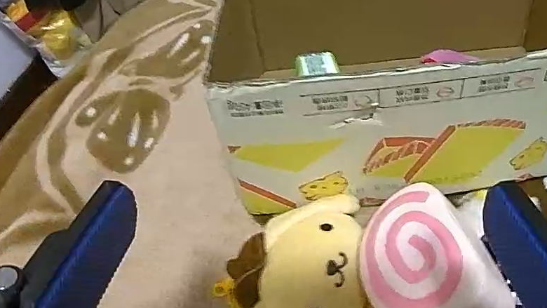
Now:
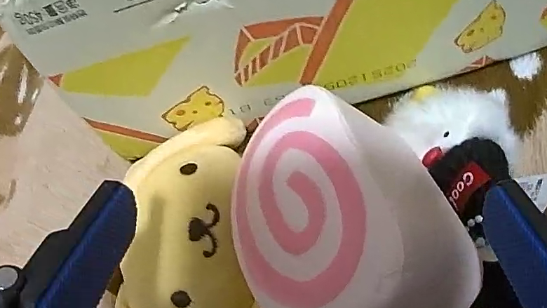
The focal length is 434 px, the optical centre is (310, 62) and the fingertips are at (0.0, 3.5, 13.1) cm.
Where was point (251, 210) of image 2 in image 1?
[379, 255]
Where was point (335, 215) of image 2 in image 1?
[442, 262]
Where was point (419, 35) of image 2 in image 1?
[488, 156]
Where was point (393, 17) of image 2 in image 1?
[475, 143]
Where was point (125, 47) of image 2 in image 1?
[298, 138]
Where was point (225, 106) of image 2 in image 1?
[347, 186]
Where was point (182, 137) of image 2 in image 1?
[316, 204]
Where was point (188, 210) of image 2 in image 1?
[326, 255]
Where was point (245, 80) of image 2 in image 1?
[368, 171]
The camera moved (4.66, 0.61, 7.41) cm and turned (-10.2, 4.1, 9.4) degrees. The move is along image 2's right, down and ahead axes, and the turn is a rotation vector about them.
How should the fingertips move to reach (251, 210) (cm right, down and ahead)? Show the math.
In image 1: (379, 255)
Lens distortion: too large to triangulate
Estimated depth ≈ 12.2 cm
Right of the camera = (x − centre x) × depth / focal length = (251 − 310) × 12.2 / 434 = -1.7 cm
Down from the camera = (y − centre y) × depth / focal length = (210 − 62) × 12.2 / 434 = 4.2 cm
Offset = (right, down, depth) − fingertips = (-1.7, 4.2, 12.2) − (0.0, 3.5, 13.1) = (-1.7, 0.7, -0.9) cm
Between the fingers? yes
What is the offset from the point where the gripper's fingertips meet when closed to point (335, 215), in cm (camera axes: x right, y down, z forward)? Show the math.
In image 1: (442, 262)
Lens distortion: too large to triangulate
Estimated depth ≈ 10.0 cm
Right of the camera ≈ 0.6 cm
Down from the camera ≈ 3.7 cm
Offset = (right, down, depth) − fingertips = (0.6, 3.7, 10.0) − (0.0, 3.5, 13.1) = (0.6, 0.2, -3.1) cm
Between the fingers? maybe
